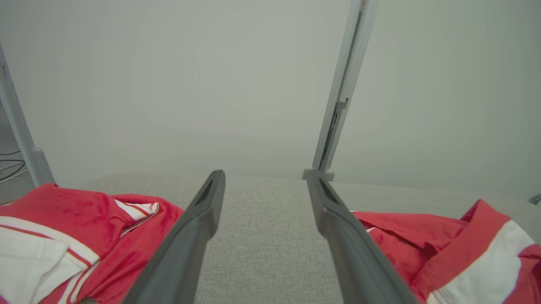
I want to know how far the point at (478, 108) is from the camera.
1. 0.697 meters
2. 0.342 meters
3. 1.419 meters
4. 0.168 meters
1. 0.697 meters
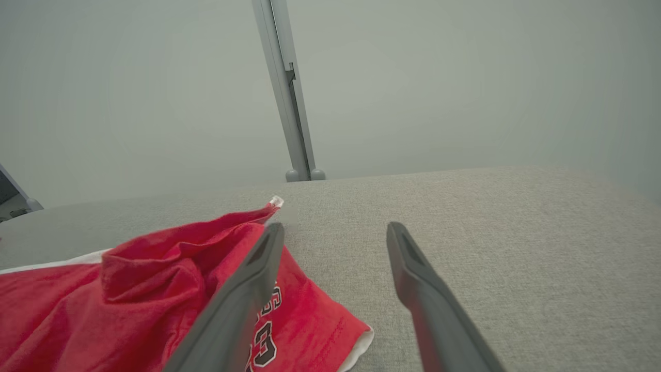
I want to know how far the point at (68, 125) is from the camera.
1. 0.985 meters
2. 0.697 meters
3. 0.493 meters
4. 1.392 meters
2. 0.697 meters
